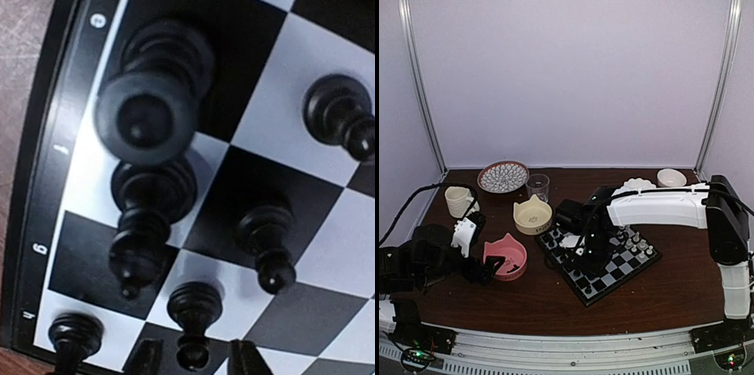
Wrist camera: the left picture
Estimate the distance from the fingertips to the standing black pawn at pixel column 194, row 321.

11 mm

